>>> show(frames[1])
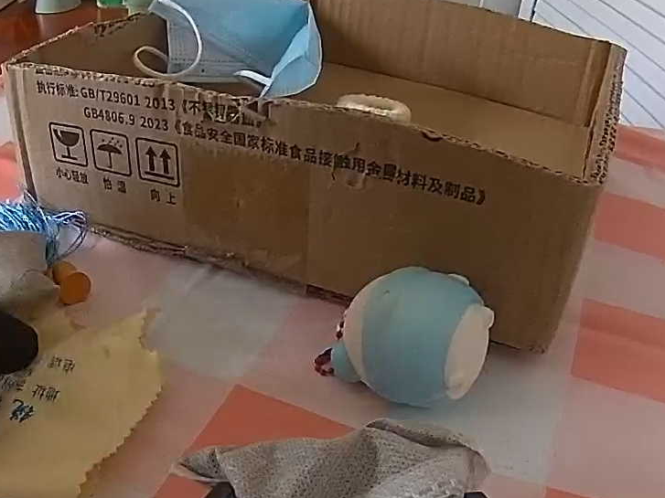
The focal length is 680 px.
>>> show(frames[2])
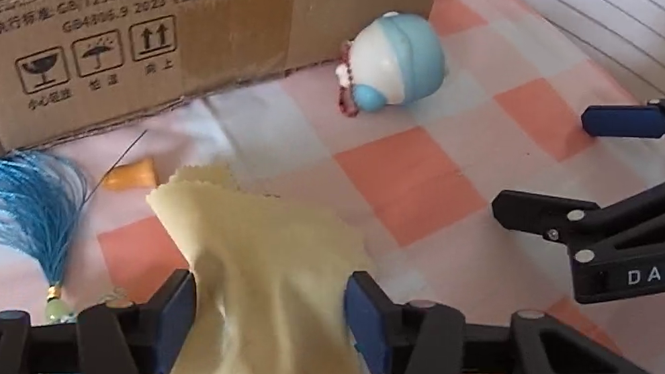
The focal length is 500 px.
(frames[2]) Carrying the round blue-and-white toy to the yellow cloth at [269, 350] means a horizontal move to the left in the frame.
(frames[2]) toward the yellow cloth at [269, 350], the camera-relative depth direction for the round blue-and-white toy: closer
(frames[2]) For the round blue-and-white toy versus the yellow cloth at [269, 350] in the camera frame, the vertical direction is up.
